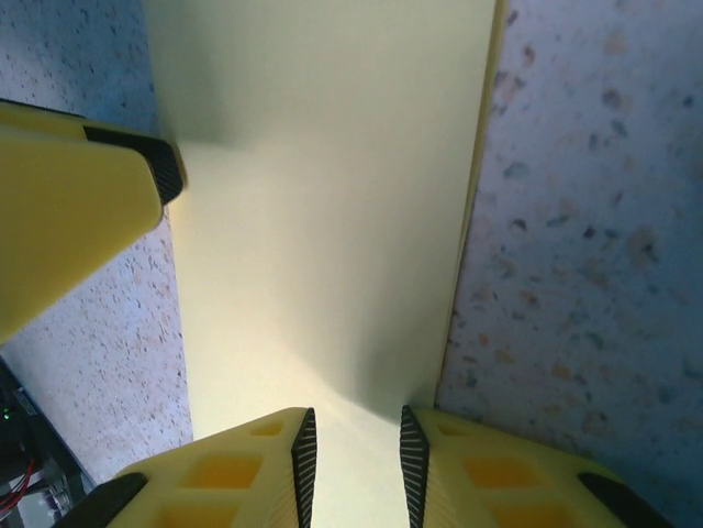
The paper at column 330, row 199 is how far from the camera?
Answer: 9cm
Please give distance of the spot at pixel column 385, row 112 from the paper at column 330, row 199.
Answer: 2cm
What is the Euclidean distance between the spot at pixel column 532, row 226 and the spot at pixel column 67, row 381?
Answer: 31cm
